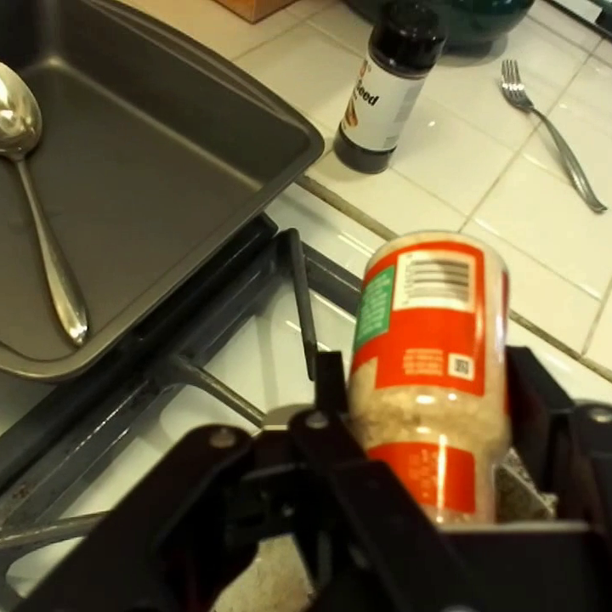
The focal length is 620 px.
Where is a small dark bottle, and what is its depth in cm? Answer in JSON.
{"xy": [385, 94], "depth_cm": 40.5}
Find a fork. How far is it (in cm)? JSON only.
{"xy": [563, 153], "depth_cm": 53.3}
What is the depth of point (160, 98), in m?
0.39
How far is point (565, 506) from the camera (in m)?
0.13
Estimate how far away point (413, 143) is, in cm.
49.8
